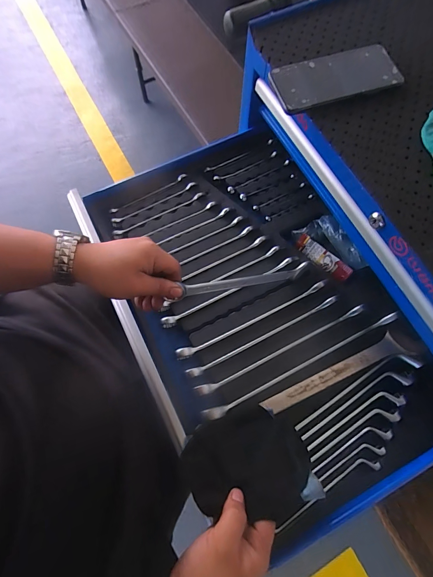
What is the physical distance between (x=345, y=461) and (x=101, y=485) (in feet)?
1.04

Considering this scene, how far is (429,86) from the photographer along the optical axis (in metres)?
0.41

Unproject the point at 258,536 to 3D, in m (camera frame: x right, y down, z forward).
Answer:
(0.041, 0.246, 0.308)

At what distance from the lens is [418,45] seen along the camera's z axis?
1.464 ft

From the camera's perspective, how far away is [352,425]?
0.43 meters

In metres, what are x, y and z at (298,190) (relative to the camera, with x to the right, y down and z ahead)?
(0.144, -0.173, 0.547)

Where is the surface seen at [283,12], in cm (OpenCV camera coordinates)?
(9.6, -39.6, 44.5)

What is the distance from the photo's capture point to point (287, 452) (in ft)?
1.20

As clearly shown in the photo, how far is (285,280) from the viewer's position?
0.49 metres

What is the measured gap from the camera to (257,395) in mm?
434

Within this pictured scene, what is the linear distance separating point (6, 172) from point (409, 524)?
7.315 feet

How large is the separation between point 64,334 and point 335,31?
571mm

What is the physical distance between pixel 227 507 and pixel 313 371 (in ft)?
0.68

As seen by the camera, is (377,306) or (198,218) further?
(198,218)

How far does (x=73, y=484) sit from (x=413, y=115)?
614 millimetres

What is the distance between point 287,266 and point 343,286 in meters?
0.09

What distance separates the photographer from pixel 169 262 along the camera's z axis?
37.5 centimetres

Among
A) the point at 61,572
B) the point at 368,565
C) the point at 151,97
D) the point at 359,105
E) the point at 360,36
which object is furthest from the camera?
the point at 151,97

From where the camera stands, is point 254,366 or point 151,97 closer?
point 254,366

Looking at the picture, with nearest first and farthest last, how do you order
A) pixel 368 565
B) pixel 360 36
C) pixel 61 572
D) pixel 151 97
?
pixel 61 572
pixel 360 36
pixel 368 565
pixel 151 97

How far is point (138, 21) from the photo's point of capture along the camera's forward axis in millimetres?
1294

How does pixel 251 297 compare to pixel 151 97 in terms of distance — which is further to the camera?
pixel 151 97

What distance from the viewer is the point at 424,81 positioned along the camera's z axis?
411 mm
